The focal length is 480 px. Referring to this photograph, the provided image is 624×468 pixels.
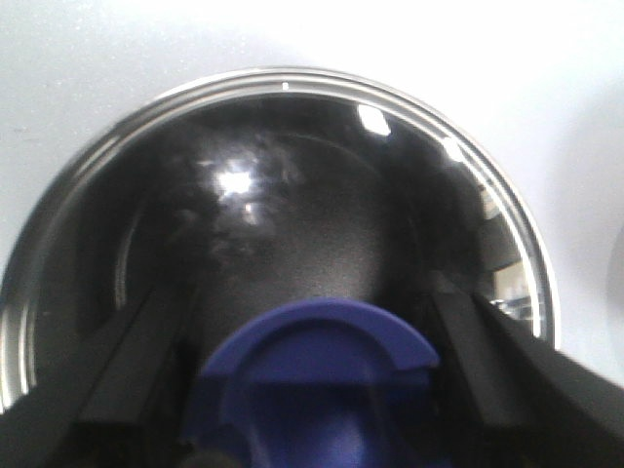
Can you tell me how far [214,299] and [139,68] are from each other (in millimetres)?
109

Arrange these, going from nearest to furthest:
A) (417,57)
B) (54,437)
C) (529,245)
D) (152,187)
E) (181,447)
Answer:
1. (54,437)
2. (181,447)
3. (529,245)
4. (152,187)
5. (417,57)

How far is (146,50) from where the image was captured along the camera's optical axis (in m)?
0.21

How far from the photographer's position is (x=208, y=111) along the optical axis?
13.9 cm

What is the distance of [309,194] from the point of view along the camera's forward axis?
0.741 ft

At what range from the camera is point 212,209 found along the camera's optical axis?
0.700ft

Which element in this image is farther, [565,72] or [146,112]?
[565,72]

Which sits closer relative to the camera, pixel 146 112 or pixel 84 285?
pixel 146 112

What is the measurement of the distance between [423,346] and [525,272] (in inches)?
3.18

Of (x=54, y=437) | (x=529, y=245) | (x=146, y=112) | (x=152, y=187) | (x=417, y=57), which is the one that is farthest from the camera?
(x=417, y=57)

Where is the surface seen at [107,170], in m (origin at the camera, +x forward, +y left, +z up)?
(0.139, 0.059, 0.012)

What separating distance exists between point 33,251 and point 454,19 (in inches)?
8.22

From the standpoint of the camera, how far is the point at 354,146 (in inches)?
8.82

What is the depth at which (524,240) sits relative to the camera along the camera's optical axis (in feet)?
0.52

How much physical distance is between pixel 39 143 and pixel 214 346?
0.12m

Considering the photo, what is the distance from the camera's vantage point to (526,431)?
75mm

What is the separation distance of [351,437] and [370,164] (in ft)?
0.49

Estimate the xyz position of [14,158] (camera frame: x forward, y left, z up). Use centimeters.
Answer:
(21.1, 13.0, 2.4)

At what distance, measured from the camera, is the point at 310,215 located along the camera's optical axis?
0.739 feet

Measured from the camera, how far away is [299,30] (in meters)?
0.23

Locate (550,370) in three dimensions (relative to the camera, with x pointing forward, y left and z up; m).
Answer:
(0.078, -0.038, -0.026)

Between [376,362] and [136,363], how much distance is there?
1.80 inches

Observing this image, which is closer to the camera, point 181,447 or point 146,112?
point 181,447
